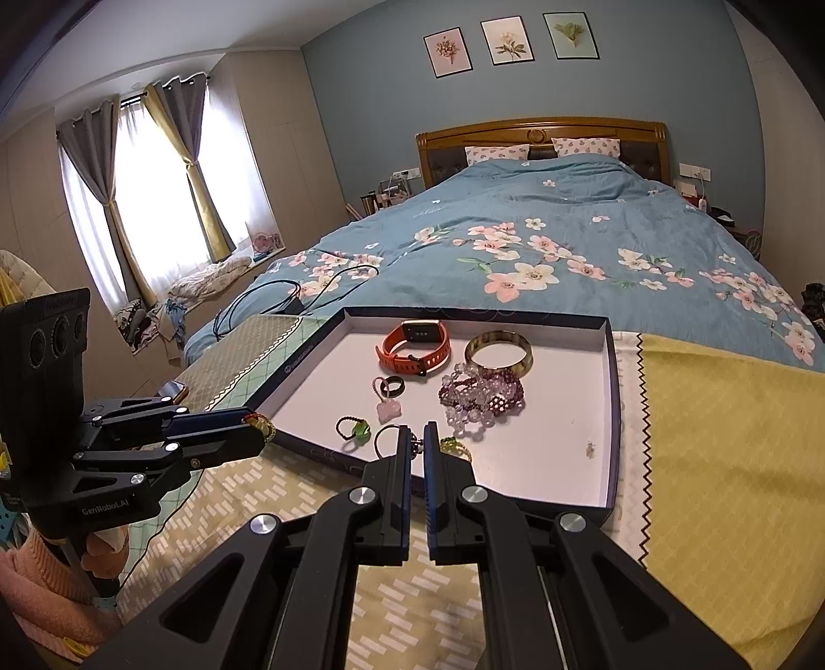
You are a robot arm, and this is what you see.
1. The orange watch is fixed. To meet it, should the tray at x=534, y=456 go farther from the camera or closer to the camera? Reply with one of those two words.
farther
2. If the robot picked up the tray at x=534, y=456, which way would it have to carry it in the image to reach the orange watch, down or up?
up
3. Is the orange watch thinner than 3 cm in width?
nope
